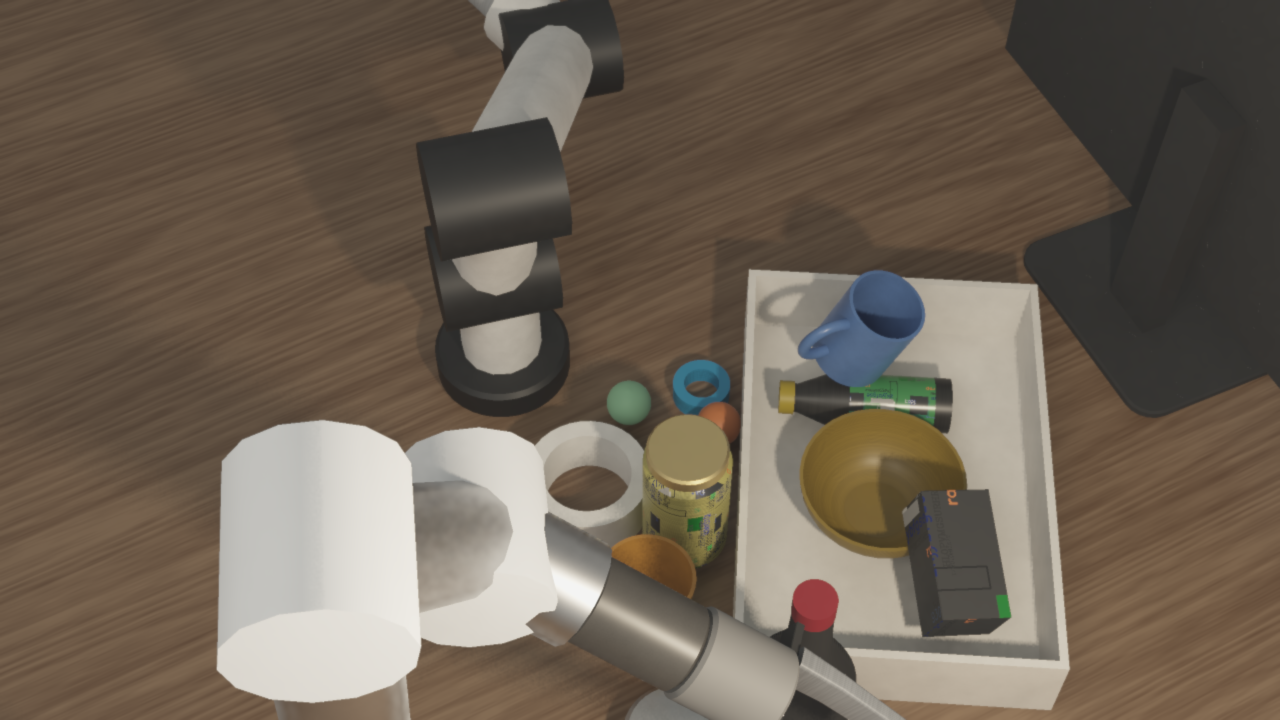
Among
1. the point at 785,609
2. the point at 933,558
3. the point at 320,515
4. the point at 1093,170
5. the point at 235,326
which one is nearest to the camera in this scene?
the point at 320,515

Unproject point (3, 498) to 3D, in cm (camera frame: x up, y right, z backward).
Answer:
(-12.2, -55.9, -152.0)

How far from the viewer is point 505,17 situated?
1.607 meters

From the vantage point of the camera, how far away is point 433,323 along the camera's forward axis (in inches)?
64.22

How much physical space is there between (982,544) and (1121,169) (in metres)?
0.428

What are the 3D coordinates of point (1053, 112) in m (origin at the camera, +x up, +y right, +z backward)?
(0.256, 0.428, -1.789)

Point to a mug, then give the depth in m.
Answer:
[857, 344], 1.465 m

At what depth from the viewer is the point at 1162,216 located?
151.2cm

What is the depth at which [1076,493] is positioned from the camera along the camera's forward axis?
1521mm

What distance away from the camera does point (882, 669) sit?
1.362m

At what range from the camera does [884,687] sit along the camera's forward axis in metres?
1.388

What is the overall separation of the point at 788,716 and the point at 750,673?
0.756 feet

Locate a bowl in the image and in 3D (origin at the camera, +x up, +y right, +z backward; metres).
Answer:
(874,477), at (-0.103, 0.206, -1.522)

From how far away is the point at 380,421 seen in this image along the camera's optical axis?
156.7 cm

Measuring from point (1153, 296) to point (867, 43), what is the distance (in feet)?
1.489

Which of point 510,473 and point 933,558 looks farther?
point 933,558

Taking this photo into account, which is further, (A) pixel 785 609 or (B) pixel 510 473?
(A) pixel 785 609

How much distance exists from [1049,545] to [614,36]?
606mm

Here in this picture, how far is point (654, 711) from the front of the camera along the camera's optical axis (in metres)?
1.364
